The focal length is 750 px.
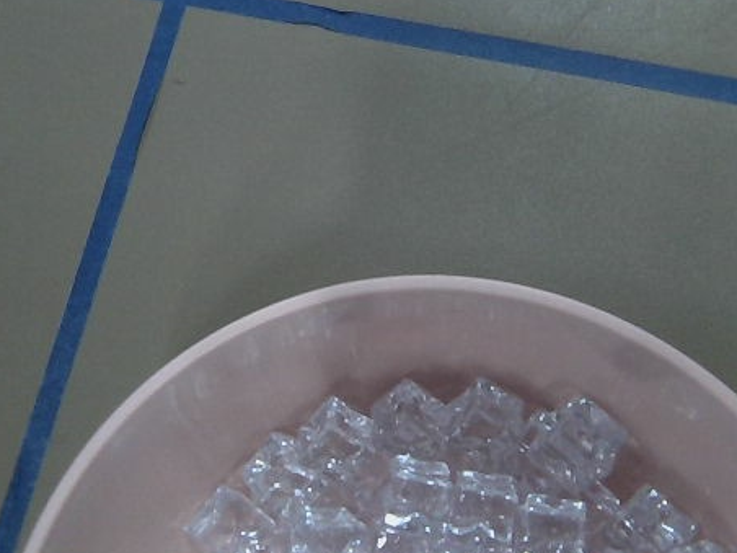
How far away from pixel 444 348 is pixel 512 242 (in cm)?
7.8

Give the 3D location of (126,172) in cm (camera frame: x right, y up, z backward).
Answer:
(-9.6, 4.1, -30.0)

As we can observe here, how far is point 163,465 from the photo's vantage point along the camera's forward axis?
0.695 ft

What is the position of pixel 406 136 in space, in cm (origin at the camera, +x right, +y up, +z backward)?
(1.5, 5.4, -29.0)

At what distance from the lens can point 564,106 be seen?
28.5cm

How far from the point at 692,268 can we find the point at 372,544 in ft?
0.487

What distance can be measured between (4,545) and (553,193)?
0.798 feet

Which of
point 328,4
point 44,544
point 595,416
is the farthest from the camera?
point 328,4

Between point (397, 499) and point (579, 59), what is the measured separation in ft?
0.580

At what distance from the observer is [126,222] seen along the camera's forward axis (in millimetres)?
296

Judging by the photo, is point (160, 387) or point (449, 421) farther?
point (449, 421)

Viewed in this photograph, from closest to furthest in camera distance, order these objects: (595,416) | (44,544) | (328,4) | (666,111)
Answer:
(44,544) < (595,416) < (666,111) < (328,4)

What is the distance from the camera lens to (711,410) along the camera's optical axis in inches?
6.91

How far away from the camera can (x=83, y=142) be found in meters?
0.304

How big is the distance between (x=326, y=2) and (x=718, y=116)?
156mm

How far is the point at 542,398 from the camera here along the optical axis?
0.745 feet

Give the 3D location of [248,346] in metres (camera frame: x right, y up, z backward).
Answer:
(-0.031, -0.018, -0.193)

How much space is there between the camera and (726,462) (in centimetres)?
18.4

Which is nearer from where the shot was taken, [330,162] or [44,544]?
[44,544]

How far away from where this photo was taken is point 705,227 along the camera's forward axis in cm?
27.2

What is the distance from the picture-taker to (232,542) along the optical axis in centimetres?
23.5

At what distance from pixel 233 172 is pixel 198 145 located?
1.8cm

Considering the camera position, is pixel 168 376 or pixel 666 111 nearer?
pixel 168 376
